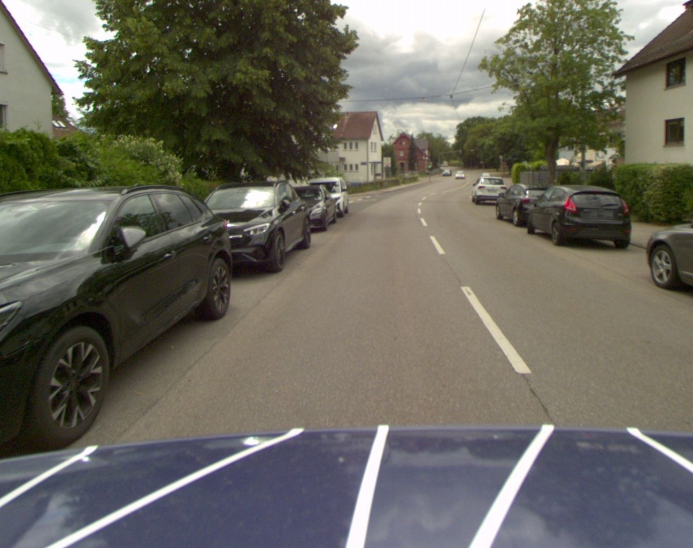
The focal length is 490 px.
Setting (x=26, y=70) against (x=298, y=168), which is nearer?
(x=298, y=168)

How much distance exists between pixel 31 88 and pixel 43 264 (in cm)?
2427

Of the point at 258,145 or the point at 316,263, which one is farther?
the point at 258,145

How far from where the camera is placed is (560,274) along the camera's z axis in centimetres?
852

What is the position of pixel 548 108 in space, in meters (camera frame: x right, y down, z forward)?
(11.43, -9.19, 25.45)

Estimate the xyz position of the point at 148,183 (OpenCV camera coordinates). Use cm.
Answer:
(-489, -228, 1234)

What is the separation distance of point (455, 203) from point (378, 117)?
46340 millimetres

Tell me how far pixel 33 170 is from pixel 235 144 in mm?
10820

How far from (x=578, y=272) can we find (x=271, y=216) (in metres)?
5.80

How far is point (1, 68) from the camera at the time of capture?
2207cm

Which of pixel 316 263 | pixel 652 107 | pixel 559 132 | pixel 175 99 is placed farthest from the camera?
pixel 559 132

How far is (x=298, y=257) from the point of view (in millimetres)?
11252

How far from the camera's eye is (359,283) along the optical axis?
26.2ft

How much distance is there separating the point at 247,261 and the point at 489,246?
6.44 metres

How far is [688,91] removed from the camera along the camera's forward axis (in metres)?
19.5

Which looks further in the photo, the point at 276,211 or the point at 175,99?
the point at 175,99

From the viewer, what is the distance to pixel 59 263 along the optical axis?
15.9 feet

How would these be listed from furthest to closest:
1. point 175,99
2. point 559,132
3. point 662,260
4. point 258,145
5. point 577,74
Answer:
1. point 559,132
2. point 577,74
3. point 258,145
4. point 175,99
5. point 662,260

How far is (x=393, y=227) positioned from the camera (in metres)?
16.8

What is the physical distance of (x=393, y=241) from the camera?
12.9m

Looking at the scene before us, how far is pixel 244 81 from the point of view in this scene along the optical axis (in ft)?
54.6

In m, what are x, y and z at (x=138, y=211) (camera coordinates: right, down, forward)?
(-1.91, -0.60, 4.65)

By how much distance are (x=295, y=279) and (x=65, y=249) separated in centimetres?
436
